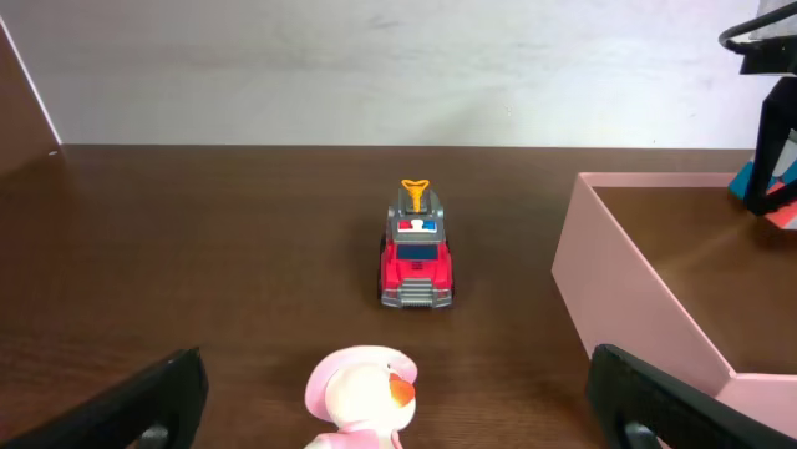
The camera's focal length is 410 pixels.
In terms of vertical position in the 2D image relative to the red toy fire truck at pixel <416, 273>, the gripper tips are further down.
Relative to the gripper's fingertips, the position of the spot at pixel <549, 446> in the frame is lower.
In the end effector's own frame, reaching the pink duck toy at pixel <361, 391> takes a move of 2 centimetres left, 11 centimetres down and 9 centimetres forward.
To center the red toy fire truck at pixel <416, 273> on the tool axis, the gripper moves 1 centimetre right and 11 centimetres down.
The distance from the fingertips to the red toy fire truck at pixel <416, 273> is 23 centimetres.
